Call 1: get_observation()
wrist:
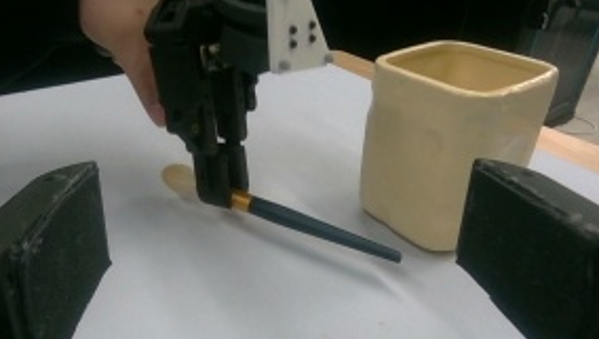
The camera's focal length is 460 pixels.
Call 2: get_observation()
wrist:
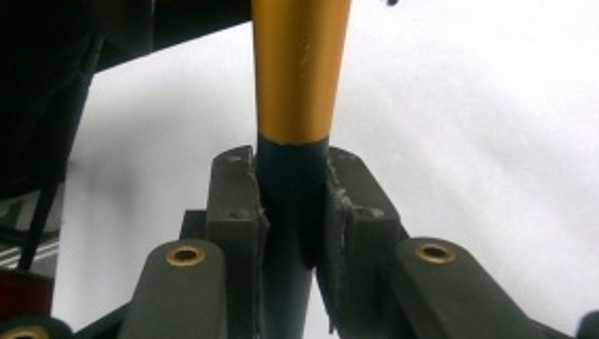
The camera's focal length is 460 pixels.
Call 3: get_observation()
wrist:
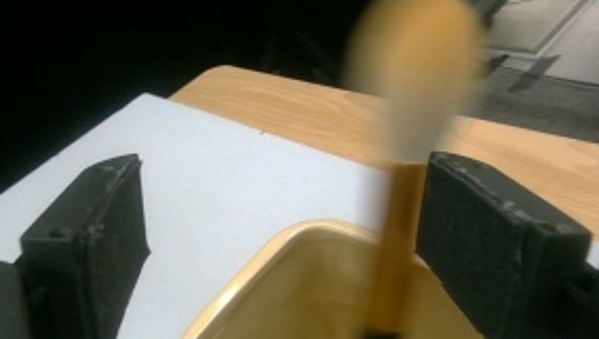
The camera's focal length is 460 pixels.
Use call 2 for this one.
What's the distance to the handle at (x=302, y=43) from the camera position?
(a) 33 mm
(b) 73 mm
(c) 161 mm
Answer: (b) 73 mm
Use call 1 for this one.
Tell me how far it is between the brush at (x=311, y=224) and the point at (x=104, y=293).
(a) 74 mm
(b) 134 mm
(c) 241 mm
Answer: (b) 134 mm
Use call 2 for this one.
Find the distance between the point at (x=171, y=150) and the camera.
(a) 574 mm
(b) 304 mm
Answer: (b) 304 mm
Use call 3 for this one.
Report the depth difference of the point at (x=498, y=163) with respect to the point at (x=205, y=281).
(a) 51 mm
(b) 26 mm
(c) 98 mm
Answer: (a) 51 mm
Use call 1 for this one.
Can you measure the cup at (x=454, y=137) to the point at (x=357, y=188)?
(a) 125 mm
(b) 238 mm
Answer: (a) 125 mm
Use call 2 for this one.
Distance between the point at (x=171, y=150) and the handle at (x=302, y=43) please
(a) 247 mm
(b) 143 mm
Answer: (a) 247 mm
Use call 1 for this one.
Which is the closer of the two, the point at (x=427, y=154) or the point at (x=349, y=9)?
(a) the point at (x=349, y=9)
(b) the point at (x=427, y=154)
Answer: (b) the point at (x=427, y=154)
